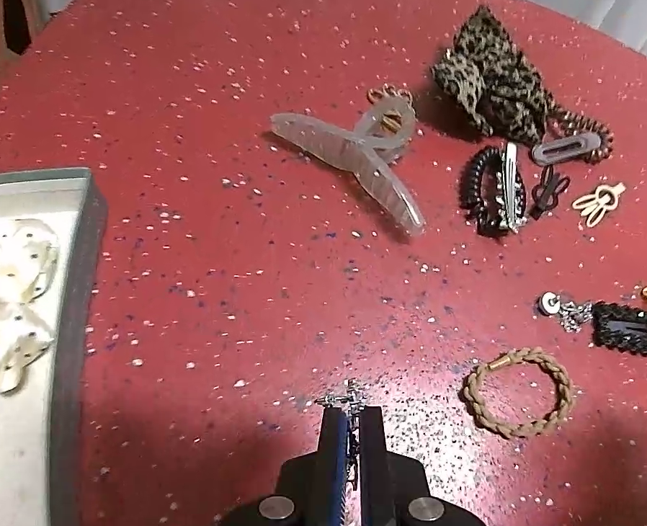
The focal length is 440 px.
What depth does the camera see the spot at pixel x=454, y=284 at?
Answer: 22.9 centimeters
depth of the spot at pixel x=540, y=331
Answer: 22.1 centimeters
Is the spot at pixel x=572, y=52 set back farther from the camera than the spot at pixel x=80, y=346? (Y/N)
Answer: Y
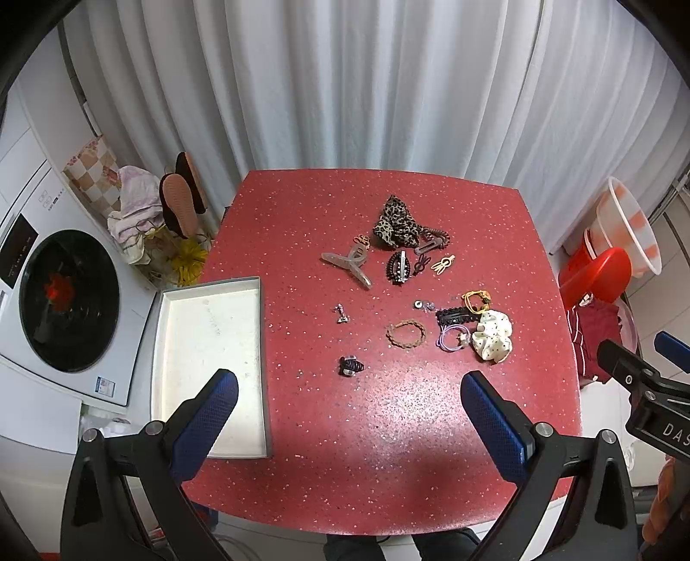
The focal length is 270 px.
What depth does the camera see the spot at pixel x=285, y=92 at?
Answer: 61.1 centimeters
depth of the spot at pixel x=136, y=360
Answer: 91.1 centimeters
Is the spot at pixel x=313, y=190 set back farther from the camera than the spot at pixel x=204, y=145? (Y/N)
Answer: N
